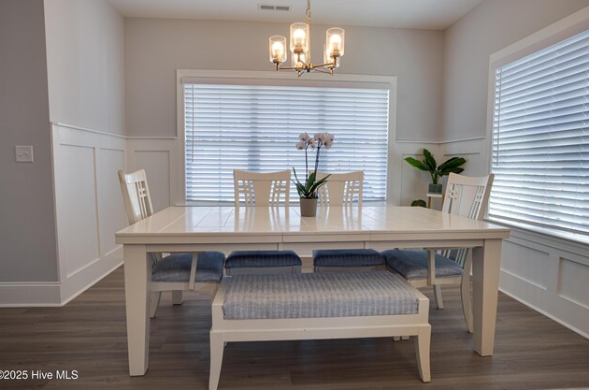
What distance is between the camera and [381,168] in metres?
4.34

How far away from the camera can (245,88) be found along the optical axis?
4.10 m

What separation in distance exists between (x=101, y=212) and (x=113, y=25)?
1966 mm

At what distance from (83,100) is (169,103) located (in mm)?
1050

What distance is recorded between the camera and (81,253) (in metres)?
3.04

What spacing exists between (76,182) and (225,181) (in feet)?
5.23

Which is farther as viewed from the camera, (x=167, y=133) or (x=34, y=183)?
(x=167, y=133)

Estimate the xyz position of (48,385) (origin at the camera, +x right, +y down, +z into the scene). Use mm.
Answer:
(-1215, 941, 1731)

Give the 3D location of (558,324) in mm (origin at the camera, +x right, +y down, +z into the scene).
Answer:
(1855, 906, 2471)

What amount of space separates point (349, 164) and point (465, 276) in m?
2.32

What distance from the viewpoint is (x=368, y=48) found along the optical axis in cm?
415

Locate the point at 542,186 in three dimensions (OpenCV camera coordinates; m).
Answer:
(1.91, -0.06, 2.71)

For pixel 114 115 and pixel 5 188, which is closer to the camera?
pixel 5 188

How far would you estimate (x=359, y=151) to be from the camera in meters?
4.30

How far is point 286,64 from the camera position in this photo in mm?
4090

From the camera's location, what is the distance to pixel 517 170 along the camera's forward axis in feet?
9.80

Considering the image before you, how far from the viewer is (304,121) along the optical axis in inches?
166

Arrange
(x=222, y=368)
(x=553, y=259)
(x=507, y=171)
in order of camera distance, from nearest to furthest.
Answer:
(x=222, y=368) → (x=553, y=259) → (x=507, y=171)

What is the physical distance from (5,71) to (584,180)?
13.5 ft

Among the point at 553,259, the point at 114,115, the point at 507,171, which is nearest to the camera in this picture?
the point at 553,259

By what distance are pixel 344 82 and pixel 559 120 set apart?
2.22m

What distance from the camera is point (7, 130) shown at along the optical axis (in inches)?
101
